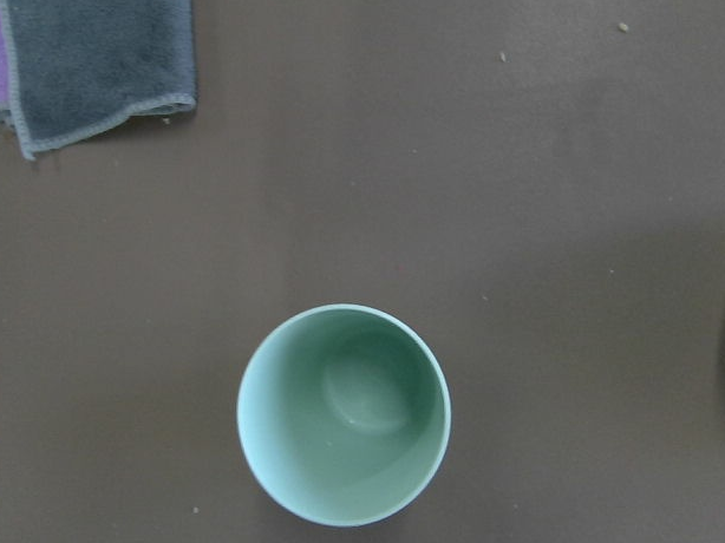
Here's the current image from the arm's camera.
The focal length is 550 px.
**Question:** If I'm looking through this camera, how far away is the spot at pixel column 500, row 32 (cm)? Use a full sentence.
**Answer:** The photo places the spot at pixel column 500, row 32 at a depth of 27.0 cm.

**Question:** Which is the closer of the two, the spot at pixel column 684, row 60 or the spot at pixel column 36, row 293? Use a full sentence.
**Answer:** When the spot at pixel column 684, row 60 and the spot at pixel column 36, row 293 are compared by distance to the camera, the closer is the spot at pixel column 684, row 60.

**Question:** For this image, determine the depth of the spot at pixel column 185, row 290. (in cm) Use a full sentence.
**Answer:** The distance between the lens and the spot at pixel column 185, row 290 is 29.4 cm.

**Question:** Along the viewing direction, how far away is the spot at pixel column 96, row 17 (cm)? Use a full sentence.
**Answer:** Seen from the camera, the spot at pixel column 96, row 17 lies at a depth of 29.9 cm.

